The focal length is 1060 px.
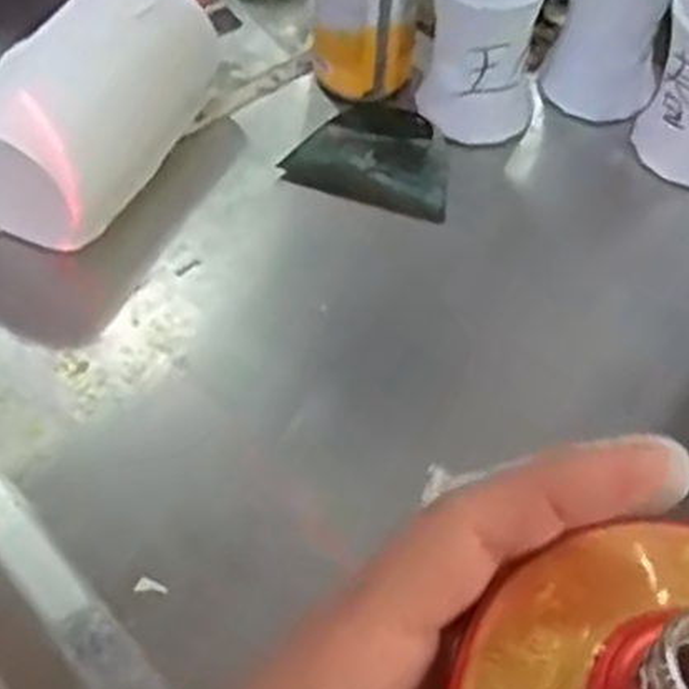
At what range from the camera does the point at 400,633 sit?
211 mm

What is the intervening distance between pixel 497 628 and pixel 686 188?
14.18 inches

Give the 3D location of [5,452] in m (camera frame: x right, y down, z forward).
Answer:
(-0.137, 0.044, 0.433)

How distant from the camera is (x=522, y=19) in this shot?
48.9 cm

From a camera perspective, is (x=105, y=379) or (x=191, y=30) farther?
(x=191, y=30)

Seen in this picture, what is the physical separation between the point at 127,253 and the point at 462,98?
7.08 inches

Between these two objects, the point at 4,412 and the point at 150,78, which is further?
the point at 150,78

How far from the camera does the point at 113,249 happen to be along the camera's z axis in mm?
510

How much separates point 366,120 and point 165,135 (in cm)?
10.0

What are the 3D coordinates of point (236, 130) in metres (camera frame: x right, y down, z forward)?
(-0.056, -0.111, 0.550)

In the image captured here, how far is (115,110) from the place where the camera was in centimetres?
49.1

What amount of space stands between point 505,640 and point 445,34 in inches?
14.04

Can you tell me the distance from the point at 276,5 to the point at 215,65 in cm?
10.7

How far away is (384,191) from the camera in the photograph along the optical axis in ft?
1.686

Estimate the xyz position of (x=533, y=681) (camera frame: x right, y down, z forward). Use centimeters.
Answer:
(3.7, 6.5, 20.4)

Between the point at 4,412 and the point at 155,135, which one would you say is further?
the point at 155,135

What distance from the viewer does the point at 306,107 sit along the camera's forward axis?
1.861 ft

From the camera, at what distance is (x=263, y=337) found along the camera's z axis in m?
0.555

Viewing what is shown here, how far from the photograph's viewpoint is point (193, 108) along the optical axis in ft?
1.741

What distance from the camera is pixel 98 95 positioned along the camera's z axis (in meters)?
0.483

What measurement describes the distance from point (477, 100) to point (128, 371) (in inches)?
8.47
